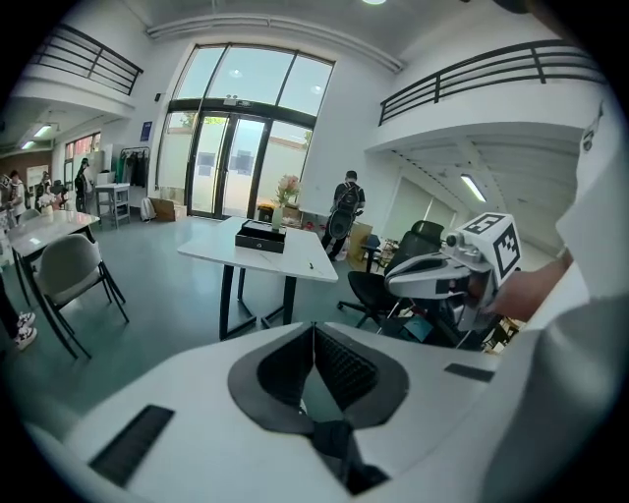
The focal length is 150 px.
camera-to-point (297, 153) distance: 10 ft
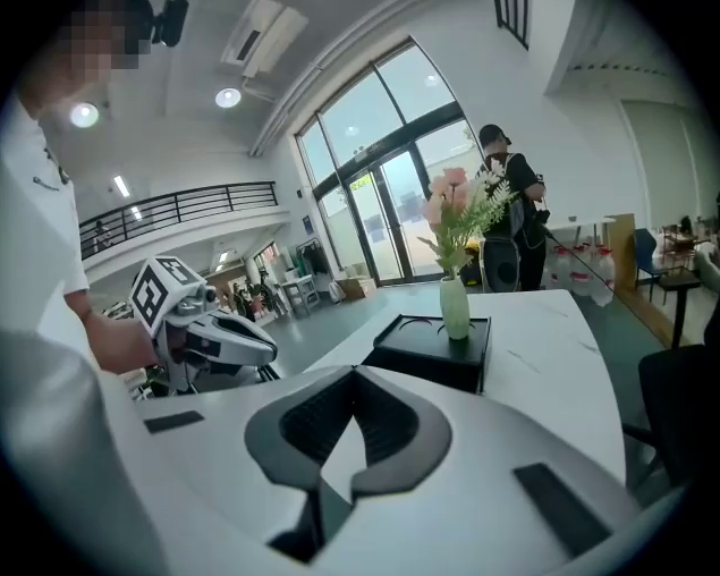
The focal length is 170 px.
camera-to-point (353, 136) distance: 9 ft
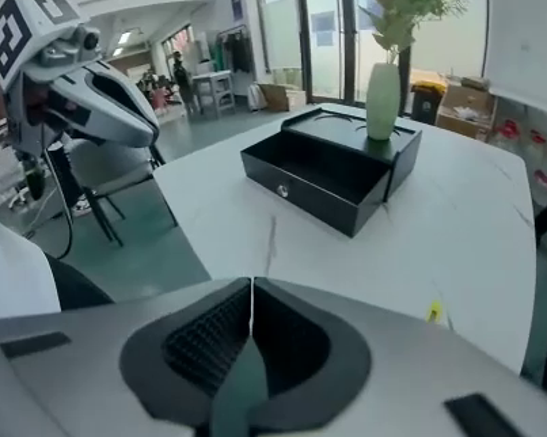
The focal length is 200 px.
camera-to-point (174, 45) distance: 11 ft
